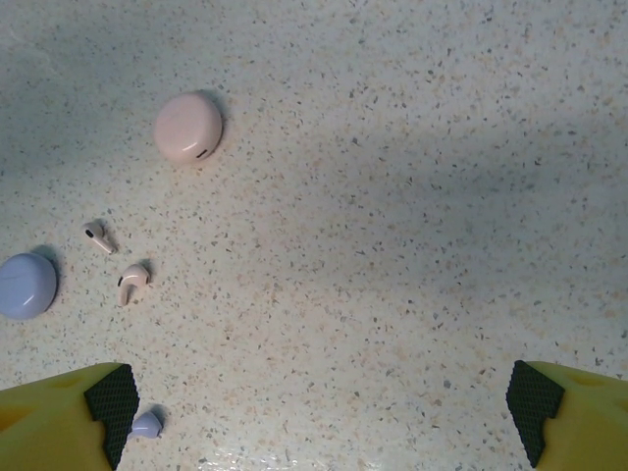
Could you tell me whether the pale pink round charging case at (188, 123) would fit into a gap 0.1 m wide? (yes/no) Yes.
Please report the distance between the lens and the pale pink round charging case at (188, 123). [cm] 25.1 cm.
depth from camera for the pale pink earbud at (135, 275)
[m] 0.254 m.
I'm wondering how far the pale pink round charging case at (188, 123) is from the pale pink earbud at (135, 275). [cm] 10.6 cm.
